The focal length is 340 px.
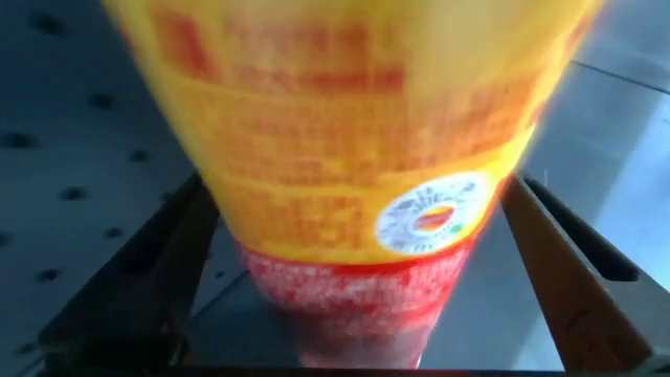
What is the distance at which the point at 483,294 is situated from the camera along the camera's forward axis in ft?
0.727

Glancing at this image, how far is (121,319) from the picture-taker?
6.7 cm

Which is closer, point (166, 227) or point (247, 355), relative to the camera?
point (166, 227)

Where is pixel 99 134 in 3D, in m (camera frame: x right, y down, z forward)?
(-0.080, -0.020, 0.115)

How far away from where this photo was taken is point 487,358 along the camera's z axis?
0.196 metres

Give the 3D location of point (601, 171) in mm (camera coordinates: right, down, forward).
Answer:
(231, -20, 294)

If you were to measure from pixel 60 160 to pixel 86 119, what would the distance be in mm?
16

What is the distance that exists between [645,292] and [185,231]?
10.9cm

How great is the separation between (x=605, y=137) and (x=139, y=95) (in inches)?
15.09

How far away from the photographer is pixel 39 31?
3.52 inches

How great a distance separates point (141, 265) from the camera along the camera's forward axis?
80 mm

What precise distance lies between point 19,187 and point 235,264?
118 mm

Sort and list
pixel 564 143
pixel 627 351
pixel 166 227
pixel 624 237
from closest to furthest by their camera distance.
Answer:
pixel 627 351, pixel 166 227, pixel 624 237, pixel 564 143

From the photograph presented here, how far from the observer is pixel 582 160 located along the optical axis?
0.993 ft

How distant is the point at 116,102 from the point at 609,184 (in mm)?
349

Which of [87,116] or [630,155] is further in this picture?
[630,155]

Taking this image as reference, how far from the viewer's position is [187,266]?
93mm

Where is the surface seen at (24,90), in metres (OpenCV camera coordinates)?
(-0.086, -0.029, 0.094)

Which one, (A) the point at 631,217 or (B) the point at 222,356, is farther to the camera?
(A) the point at 631,217

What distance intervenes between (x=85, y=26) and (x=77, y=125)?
0.030m

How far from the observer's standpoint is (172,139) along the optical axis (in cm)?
13.6

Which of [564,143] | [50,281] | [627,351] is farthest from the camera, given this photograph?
[564,143]

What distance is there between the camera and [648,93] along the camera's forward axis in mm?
329
